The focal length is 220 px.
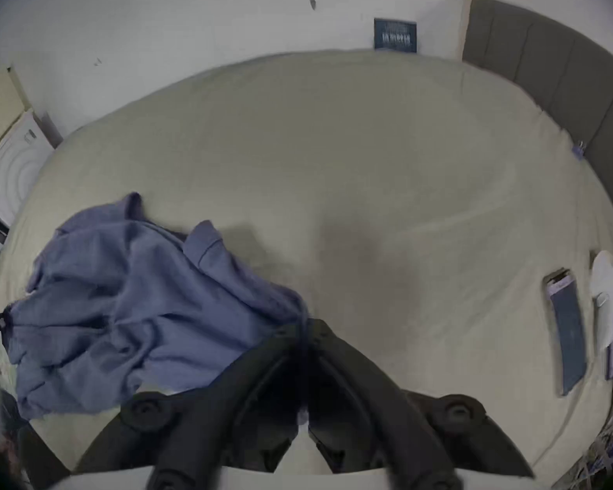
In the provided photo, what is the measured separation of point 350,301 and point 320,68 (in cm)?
54.7

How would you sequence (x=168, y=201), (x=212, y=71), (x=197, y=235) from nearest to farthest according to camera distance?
(x=197, y=235) < (x=168, y=201) < (x=212, y=71)

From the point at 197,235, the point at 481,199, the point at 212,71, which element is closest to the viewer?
the point at 197,235

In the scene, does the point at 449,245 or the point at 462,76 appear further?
the point at 462,76

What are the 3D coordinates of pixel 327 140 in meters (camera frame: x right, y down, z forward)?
(0.027, -0.135, 0.263)

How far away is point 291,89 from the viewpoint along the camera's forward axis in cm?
36.5

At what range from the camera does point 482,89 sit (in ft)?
1.036

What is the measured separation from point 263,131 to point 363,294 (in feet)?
0.854

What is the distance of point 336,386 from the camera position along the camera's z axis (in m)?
0.066

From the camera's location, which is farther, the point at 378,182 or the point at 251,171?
the point at 251,171

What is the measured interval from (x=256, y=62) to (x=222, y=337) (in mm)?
793

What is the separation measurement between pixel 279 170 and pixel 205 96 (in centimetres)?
38.5

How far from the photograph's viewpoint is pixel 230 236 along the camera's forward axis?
0.208 m

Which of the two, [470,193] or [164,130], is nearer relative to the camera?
[470,193]

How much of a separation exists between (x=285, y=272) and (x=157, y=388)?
0.158 m

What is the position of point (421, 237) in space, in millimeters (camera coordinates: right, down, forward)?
(107, -5, 188)

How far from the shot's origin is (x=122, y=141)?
0.381 metres

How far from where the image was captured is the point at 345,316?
0.547 feet

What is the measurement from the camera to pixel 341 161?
24.1 centimetres

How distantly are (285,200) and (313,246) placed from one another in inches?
2.35

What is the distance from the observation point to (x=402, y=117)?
0.910 ft

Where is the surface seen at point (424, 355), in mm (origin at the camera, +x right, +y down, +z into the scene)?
(92, 88, 146)

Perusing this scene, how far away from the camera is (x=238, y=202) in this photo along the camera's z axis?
22.7 cm
